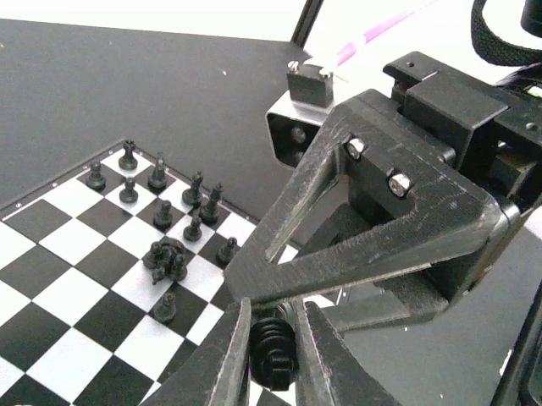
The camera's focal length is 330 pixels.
Input: farther from camera: the surface at 528,96 than the surface at 108,377?
Output: No
Input: Next, the distance between the surface at 468,110 and the surface at 108,377. Round it. Answer in a sentence.
Output: I'd say 23 cm.
Input: More than 36 cm between the camera and the surface at 191,290?
Output: No
Input: Which has the larger depth value, the surface at 25,380 or the surface at 361,145? Answer in a sentence.
Output: The farther one is the surface at 25,380.
Input: Is the surface at 111,365 more than 30 cm from where the picture was taken?
Output: No
Input: How much distance separates the camera from the surface at 468,110? Round it. Answer in a sentence.
Output: The depth is 10 cm.
